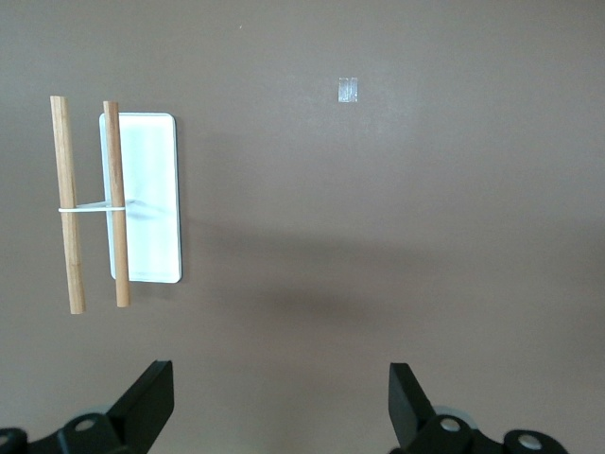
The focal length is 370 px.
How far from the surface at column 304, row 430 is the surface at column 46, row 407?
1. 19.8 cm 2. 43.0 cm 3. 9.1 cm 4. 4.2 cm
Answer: 2. 43.0 cm
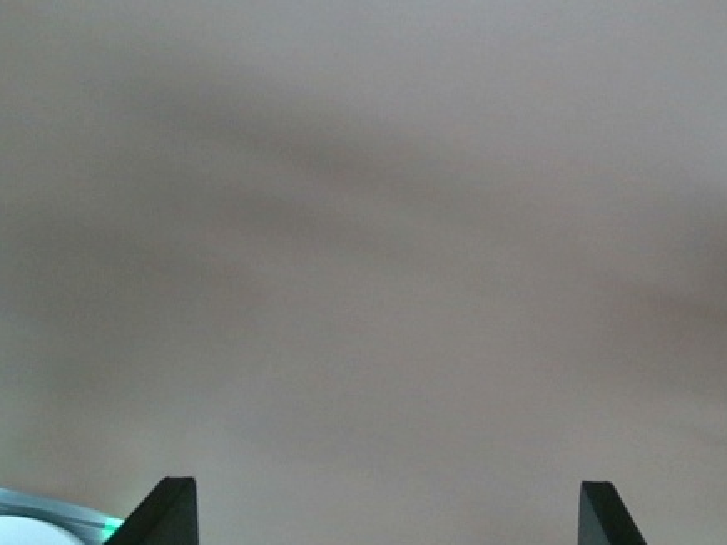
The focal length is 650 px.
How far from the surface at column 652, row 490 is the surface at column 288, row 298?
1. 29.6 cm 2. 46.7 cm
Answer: 2. 46.7 cm
